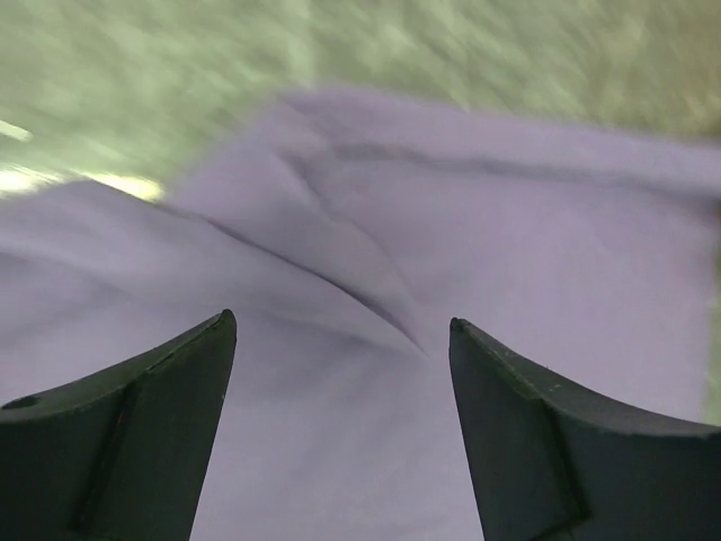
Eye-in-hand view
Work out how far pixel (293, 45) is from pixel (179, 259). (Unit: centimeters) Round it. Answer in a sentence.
distance from pixel (293, 45) to pixel (179, 259) is roughly 14 cm
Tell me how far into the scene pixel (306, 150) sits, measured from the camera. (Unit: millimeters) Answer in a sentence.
The distance between the lens and pixel (306, 150) is 260 mm.
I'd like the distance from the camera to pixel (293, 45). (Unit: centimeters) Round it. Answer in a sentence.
The estimated depth of pixel (293, 45) from the camera is 25 cm.
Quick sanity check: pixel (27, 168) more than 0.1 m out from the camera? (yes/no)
Yes.
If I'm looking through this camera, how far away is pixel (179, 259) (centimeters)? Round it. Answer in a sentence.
From the viewpoint of this photo, pixel (179, 259) is 24 cm away.
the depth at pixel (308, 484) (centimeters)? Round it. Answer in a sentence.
Looking through the camera, pixel (308, 484) is about 29 cm away.
